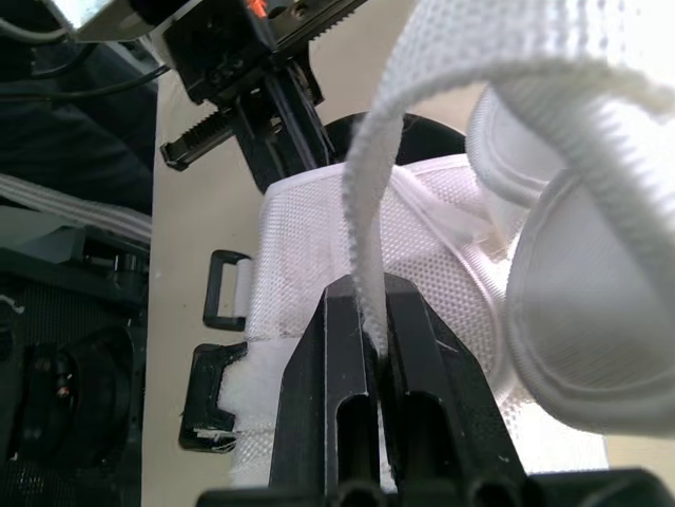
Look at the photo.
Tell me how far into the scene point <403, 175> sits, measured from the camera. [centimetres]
11.4
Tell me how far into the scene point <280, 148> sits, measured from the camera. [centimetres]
15.2
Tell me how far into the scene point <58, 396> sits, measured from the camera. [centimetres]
28.5
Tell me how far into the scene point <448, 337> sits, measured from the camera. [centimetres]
6.9
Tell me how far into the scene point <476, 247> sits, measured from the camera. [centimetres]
10.3
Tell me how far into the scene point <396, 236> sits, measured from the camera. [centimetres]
10.6
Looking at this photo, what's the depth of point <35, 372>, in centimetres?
27.5
